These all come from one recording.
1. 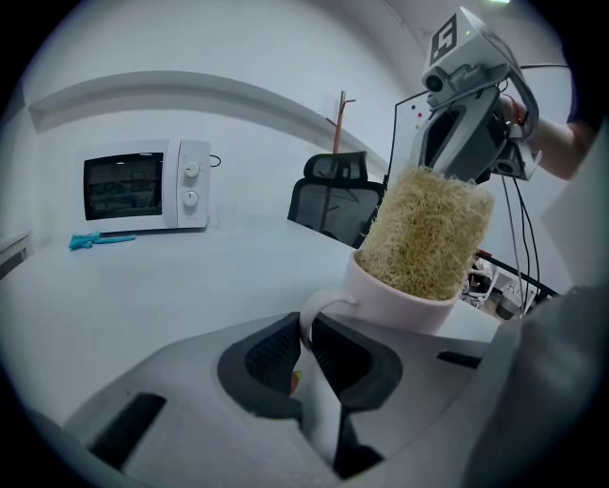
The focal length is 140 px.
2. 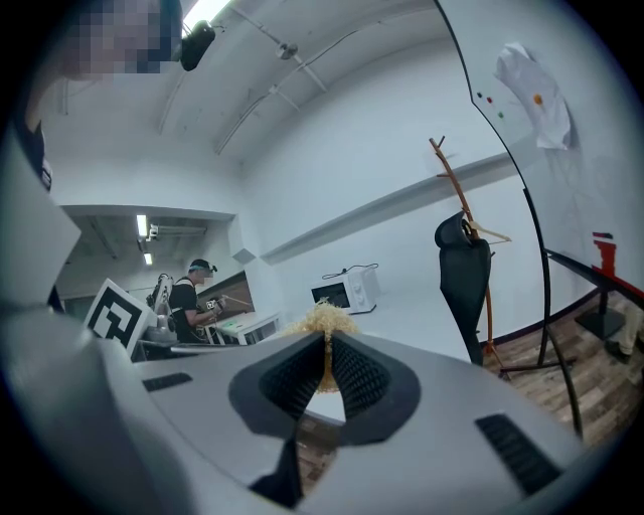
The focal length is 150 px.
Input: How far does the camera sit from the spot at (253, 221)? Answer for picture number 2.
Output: That's 198.2 cm.
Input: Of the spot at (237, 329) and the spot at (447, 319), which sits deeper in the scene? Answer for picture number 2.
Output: The spot at (237, 329) is farther.
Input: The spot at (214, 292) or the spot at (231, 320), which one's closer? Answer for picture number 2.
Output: That would be the spot at (231, 320).
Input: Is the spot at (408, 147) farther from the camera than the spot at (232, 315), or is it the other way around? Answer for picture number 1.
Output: Probably the spot at (408, 147).
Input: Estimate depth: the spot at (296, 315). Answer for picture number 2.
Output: Maybe 180.6 cm.
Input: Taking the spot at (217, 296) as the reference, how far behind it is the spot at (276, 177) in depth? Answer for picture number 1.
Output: 76.0 cm, approximately.
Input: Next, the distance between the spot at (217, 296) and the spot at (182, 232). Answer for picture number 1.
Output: approx 32.9 cm
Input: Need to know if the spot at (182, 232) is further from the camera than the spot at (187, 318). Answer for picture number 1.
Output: Yes
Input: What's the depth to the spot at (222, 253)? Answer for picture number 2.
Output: Maybe 267.8 cm.
